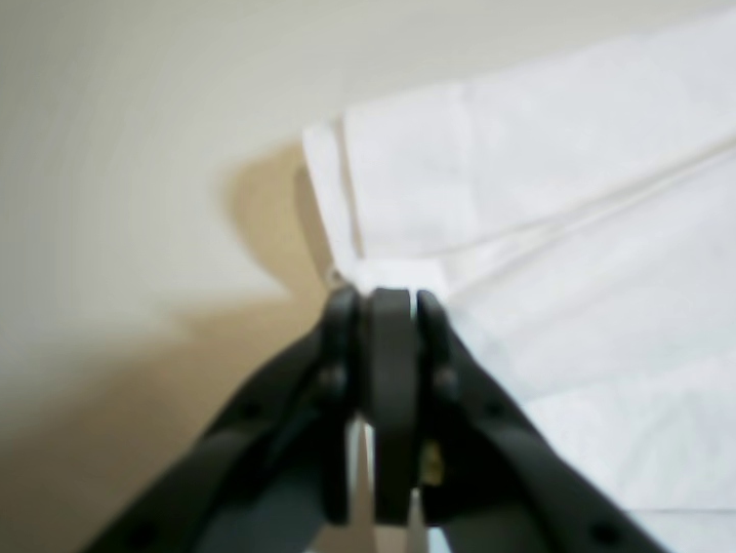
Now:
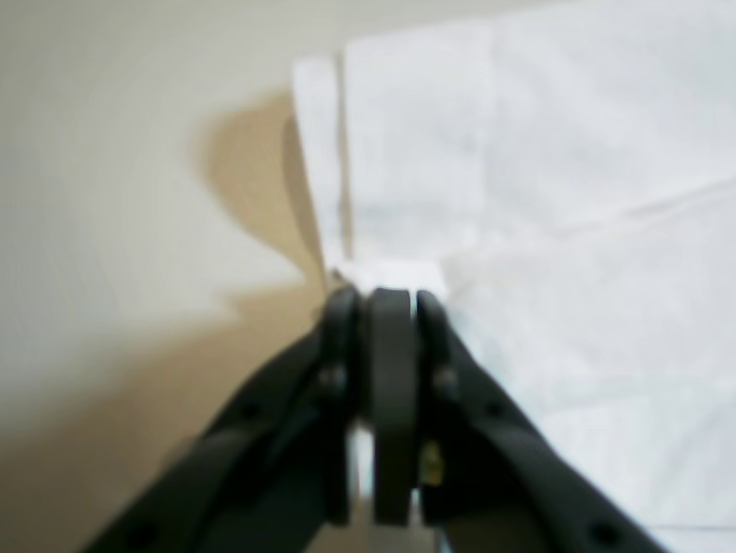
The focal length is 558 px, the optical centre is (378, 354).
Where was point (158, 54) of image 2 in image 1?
[185, 111]
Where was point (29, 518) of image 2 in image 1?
[71, 507]
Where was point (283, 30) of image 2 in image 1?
[291, 91]
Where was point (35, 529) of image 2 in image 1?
[76, 517]
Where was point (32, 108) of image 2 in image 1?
[77, 155]
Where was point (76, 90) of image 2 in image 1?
[115, 140]
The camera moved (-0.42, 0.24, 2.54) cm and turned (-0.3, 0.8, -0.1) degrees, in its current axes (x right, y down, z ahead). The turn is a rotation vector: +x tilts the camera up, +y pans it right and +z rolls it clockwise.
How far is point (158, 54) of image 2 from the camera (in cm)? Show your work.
Same point in image 1: (185, 111)
Lens distortion: small
With the camera's turn undone = (185, 111) rotated by (0.3, -0.8, 0.1) degrees = (176, 106)
Parallax in y = 106 - 54 = 52 px
Pixels from centre = 106 - 354 = -248 px
Depth = (focal length * move down - pixels from centre * move ahead) / parallax = (558 * 0.24 - (-248) * 2.54) / 52 = (133.92 - (-629.92)) / 52 = 763.84 / 52 = 14.7 cm
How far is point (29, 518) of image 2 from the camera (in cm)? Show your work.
Same point in image 1: (71, 507)
Lens distortion: small
With the camera's turn undone = (71, 507) rotated by (0.3, -0.8, 0.1) degrees = (61, 505)
Parallax in x = 61 - 29 = 32 px
Pixels from centre = 61 - 378 = -317 px
Depth = (focal length * move right - pixels from centre * move ahead) / parallax = (558 * (-0.42) - (-317) * 2.54) / 32 = (-234.36 - (-805.18)) / 32 = 570.82 / 32 = 17.8 cm
